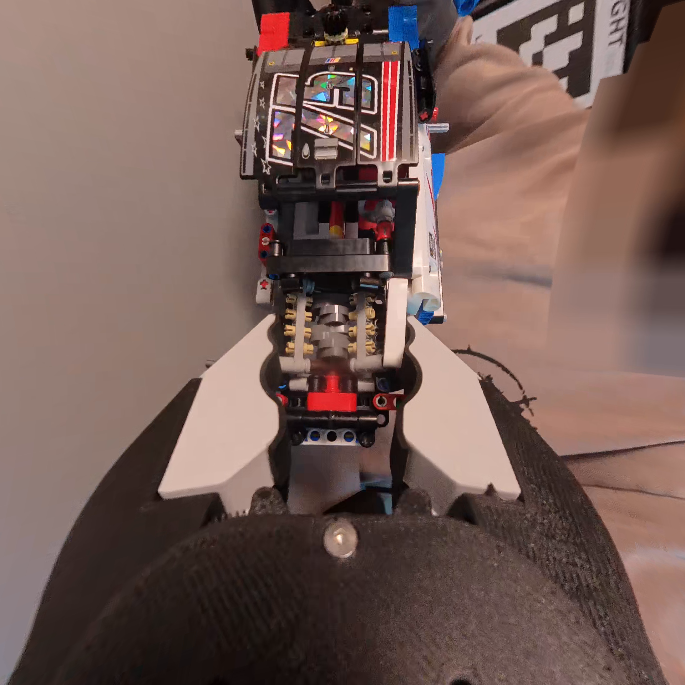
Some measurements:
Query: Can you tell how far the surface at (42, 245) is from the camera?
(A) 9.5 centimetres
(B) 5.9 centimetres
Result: A
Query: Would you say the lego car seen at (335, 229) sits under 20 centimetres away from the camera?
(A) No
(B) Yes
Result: B
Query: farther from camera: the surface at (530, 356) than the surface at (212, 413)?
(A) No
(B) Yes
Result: B
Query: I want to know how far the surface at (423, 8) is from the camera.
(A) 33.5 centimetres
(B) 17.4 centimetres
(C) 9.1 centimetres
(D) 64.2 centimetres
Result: B
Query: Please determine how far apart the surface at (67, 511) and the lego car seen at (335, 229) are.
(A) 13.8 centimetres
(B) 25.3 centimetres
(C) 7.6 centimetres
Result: A
